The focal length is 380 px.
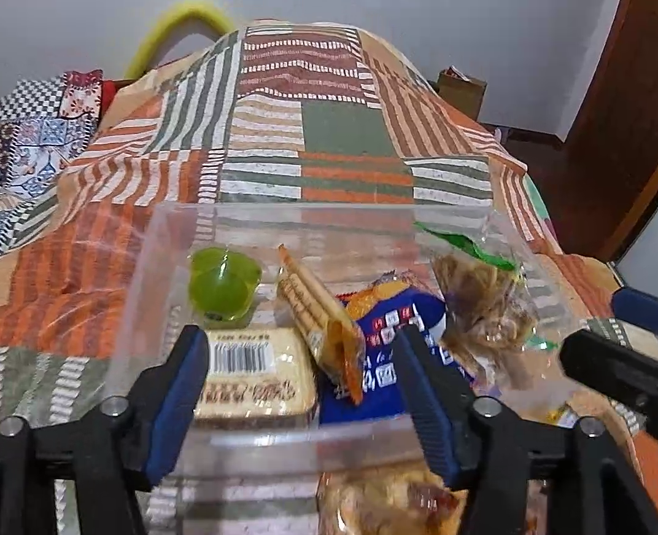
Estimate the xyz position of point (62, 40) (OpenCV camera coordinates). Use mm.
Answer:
(-1021, -859, 985)

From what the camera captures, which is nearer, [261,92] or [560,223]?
[261,92]

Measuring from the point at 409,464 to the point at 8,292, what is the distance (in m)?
0.33

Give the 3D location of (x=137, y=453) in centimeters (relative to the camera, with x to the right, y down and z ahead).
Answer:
(-3.8, 3.9, 6.3)

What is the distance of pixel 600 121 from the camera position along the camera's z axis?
1.61 meters

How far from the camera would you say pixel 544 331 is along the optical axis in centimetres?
21.8

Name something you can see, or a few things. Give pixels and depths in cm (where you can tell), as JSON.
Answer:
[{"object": "clear plastic bin", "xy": [180, 234]}, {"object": "green-edged chip bag", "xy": [477, 295], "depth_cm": 20.8}, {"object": "patchwork quilt", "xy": [302, 136], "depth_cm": 41.2}, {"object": "green jelly cup", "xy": [224, 283], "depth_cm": 23.0}, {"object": "orange rice-cracker pack", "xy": [321, 320], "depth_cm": 18.4}, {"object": "barcoded cake pack", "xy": [250, 381], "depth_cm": 18.2}]

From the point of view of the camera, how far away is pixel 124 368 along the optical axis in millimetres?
139

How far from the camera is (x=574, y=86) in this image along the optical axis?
1.72 m

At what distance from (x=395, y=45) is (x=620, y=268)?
51.15 inches

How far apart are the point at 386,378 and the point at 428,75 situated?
5.534 feet

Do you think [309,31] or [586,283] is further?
[309,31]

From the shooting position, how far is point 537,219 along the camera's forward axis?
460 mm

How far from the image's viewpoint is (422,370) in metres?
0.09

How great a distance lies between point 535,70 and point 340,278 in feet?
6.58

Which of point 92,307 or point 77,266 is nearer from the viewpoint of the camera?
point 92,307

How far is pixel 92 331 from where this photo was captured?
218 millimetres

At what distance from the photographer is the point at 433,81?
156.3 centimetres
